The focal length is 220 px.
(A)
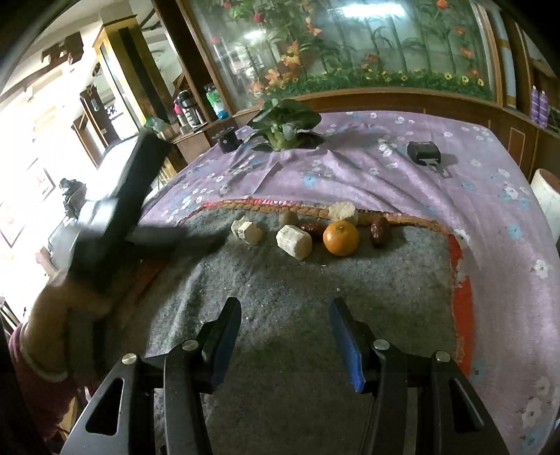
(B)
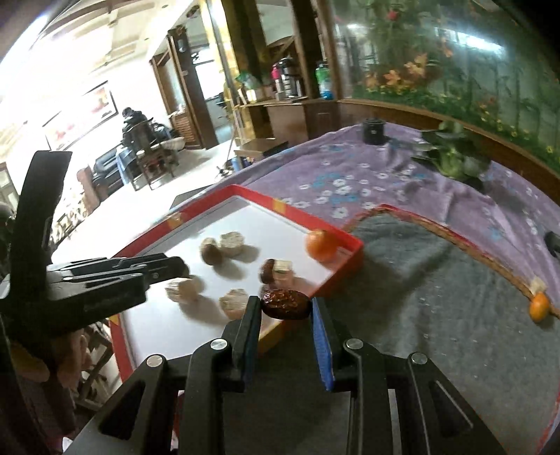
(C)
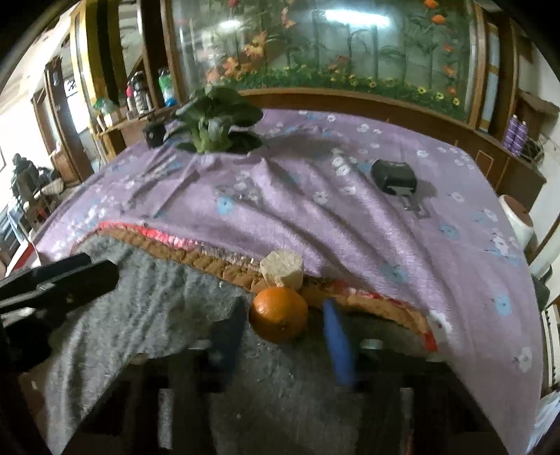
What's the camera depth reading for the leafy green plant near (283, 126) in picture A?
36.1 centimetres
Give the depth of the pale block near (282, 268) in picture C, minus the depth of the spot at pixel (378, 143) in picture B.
-32.9 centimetres
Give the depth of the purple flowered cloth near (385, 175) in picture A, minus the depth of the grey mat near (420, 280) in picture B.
8.2 centimetres
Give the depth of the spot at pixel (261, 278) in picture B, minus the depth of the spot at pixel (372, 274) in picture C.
6.1 centimetres
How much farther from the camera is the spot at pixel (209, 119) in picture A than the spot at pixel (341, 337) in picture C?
134.4 centimetres
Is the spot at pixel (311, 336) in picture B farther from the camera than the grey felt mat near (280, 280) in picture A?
no
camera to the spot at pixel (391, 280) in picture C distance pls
14.7 centimetres
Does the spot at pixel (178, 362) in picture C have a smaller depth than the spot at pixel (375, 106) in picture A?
yes
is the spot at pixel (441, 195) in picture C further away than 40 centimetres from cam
no
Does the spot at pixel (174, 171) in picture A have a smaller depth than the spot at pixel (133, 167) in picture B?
yes
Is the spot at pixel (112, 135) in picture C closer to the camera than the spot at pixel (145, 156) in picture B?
yes
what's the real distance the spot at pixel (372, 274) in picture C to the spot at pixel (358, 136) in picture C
30.6 centimetres
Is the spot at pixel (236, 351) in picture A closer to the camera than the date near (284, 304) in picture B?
no
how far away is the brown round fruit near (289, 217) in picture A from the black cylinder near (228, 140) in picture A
44.6 centimetres
